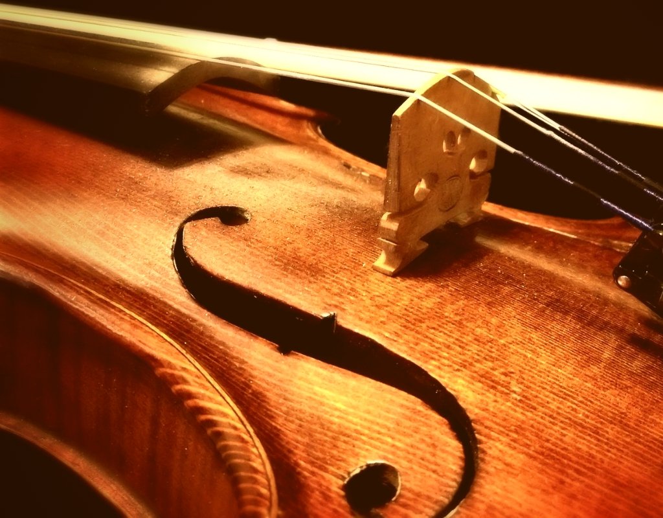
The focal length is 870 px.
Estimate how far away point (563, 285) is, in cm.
14.2
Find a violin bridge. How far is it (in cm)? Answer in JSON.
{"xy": [435, 166], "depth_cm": 14.2}
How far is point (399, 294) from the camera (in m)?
0.137
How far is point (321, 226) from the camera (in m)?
0.152
